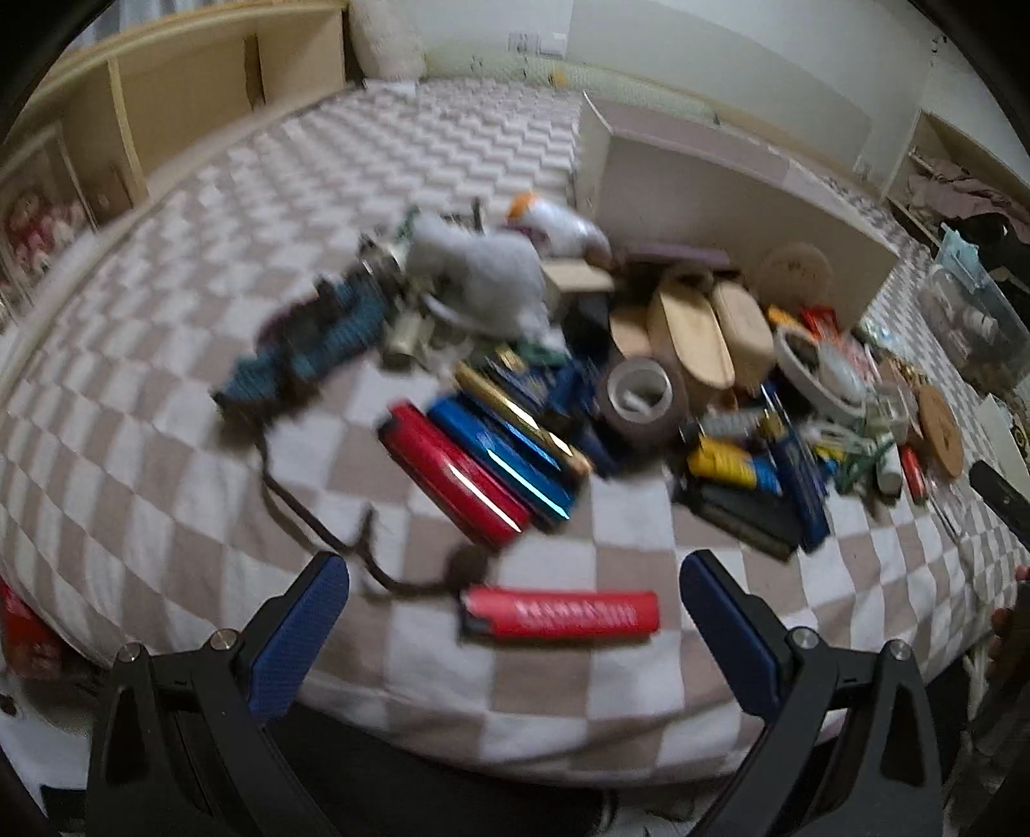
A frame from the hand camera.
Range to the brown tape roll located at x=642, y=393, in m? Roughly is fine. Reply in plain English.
The brown tape roll located at x=642, y=393 is at a depth of 0.18m.

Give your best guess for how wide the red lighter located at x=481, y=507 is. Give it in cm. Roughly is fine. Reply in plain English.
A gripper closing on the red lighter located at x=481, y=507 needs an opening of about 2cm.

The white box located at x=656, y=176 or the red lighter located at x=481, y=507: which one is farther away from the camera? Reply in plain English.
Of the pair the white box located at x=656, y=176 and the red lighter located at x=481, y=507, the one farther out is the white box.

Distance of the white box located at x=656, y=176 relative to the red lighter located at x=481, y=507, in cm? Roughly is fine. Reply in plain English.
Taking depth into account, the red lighter located at x=481, y=507 and the white box located at x=656, y=176 are 25cm apart.

